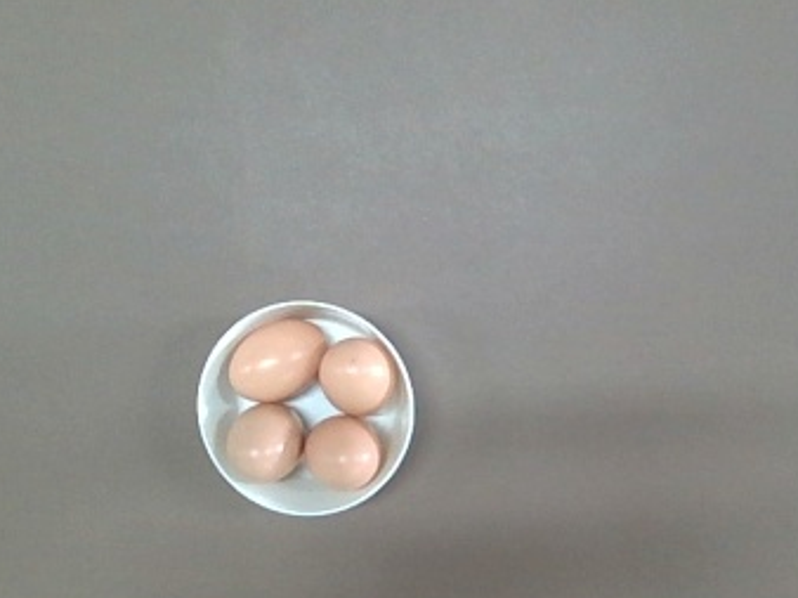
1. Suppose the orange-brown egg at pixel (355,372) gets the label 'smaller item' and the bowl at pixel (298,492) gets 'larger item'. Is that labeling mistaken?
No
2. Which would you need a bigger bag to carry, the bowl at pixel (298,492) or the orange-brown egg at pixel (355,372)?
The bowl
